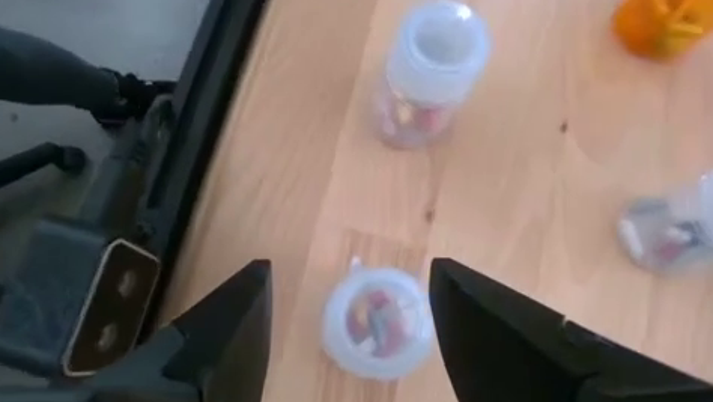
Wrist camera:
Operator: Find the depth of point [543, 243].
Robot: about 0.213 m
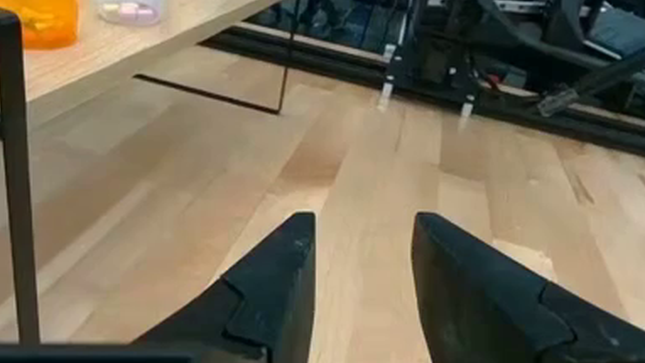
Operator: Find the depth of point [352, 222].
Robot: about 0.439 m
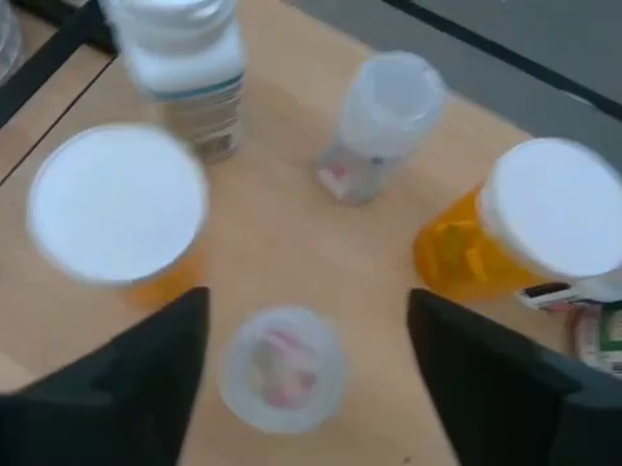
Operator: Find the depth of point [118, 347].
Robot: about 0.068 m
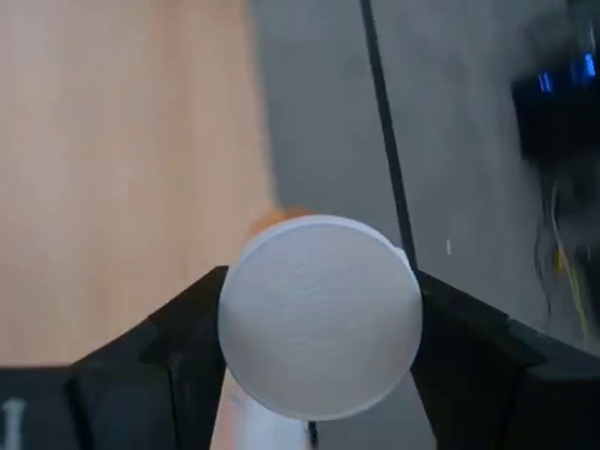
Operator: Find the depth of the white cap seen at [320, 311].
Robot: about 0.087 m
